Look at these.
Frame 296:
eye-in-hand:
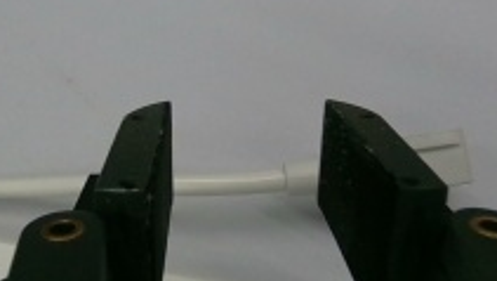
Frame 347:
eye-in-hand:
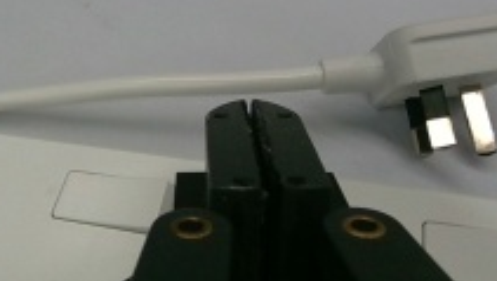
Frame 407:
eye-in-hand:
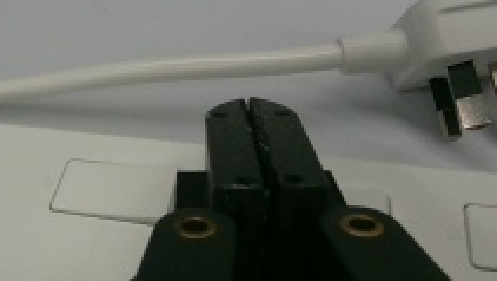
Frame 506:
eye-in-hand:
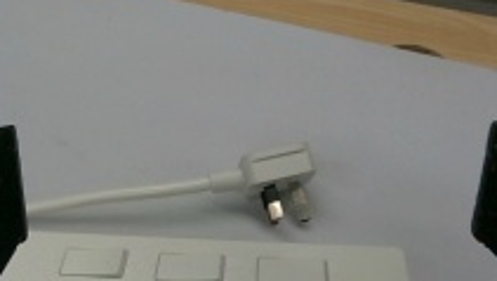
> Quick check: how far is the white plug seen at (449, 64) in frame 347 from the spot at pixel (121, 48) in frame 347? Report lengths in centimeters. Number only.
11.4
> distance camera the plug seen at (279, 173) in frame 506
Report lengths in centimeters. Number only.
25.4
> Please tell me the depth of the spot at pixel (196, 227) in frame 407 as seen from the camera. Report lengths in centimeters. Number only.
7.2
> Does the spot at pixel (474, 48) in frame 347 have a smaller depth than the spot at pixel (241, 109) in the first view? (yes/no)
Yes
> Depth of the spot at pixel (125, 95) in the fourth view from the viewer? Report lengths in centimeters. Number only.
34.4
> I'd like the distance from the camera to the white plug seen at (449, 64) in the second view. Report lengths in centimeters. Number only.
13.9
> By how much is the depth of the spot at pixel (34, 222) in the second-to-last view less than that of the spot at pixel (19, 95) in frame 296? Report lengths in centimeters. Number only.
10.1
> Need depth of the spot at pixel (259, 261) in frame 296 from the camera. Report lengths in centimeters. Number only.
17.0
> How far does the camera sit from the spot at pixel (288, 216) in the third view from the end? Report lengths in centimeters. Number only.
7.7
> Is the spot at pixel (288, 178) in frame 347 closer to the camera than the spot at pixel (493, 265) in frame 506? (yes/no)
Yes
